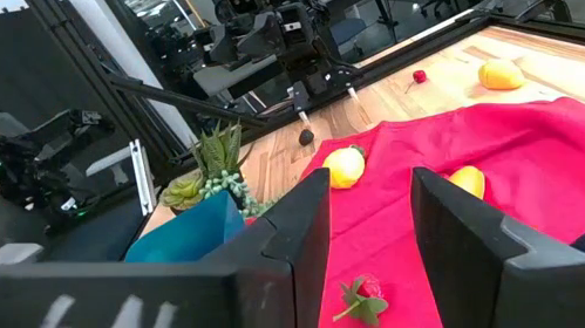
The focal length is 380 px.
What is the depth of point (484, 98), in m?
0.52
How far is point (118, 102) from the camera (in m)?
0.71
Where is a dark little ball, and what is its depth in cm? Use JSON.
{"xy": [306, 135], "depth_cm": 64.4}
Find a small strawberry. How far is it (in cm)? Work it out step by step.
Location: (367, 303)
Edges: (343, 296), (387, 302)
Size in the image = sqrt((387 - 343)**2 + (302 - 296)**2) = 44 px
Physical size ~ 3.4 cm
Depth = focal length * physical size / size in the image = 380 * 3.4 / 44 = 29.4 cm
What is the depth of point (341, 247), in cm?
36.8
